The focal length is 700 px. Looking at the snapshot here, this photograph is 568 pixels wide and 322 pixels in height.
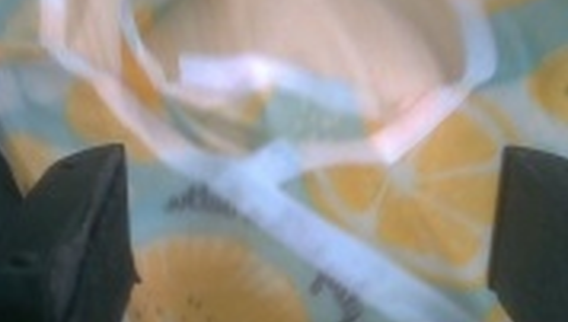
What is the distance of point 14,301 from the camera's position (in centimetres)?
6.6

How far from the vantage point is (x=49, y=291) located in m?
0.067

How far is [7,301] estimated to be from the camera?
6.6 centimetres

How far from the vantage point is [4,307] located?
66mm
